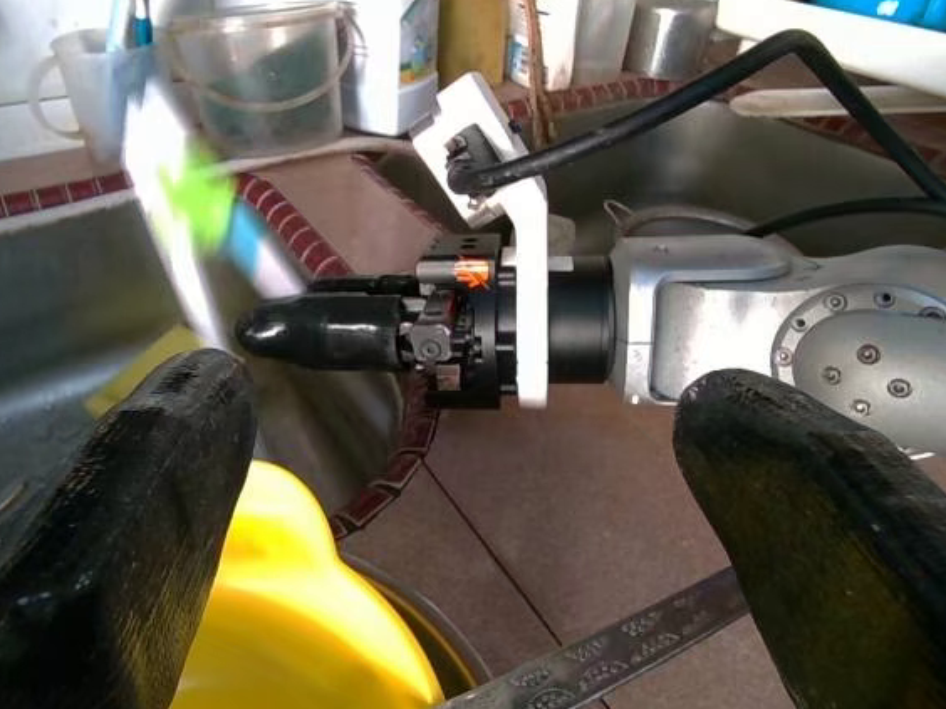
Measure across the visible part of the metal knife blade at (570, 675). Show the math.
True size ≈ 1.0 cm
Endpoints: (559, 651), (585, 705)
Size in pixels = √((585 − 559)² + (705 − 651)²) = 60 px
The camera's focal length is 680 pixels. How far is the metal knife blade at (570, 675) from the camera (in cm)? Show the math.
Distance = focal length × true size / size in pixels = 680 × 1.0 / 60 = 11.3 cm
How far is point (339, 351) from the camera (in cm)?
25.0
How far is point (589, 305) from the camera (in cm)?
23.4
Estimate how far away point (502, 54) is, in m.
0.619
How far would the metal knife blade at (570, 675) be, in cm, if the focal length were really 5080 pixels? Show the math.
Distance = focal length × true size / size in pixels = 5080 × 1.0 / 60 = 84.7 cm
